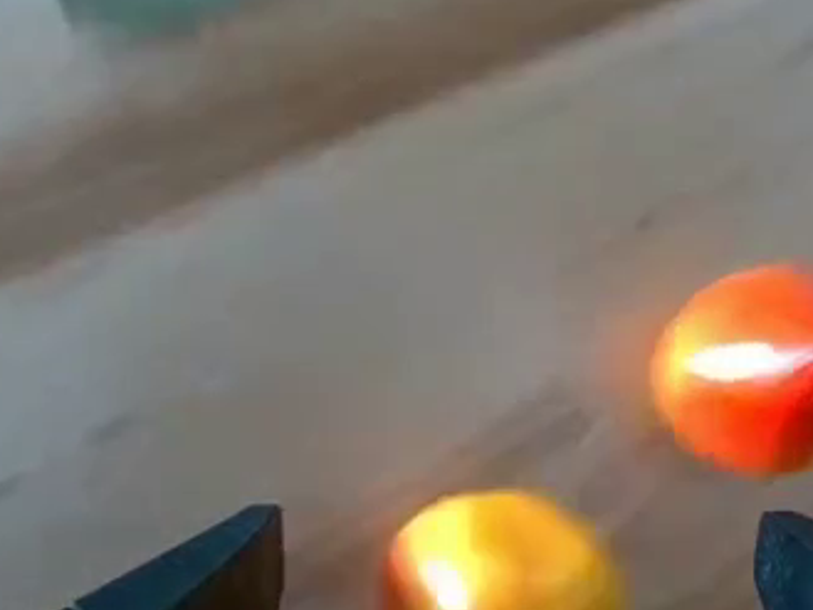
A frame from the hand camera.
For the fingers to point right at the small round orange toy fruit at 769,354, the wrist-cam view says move up.
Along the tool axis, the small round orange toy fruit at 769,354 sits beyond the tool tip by one centimetre.
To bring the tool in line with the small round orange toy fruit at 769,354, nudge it right.
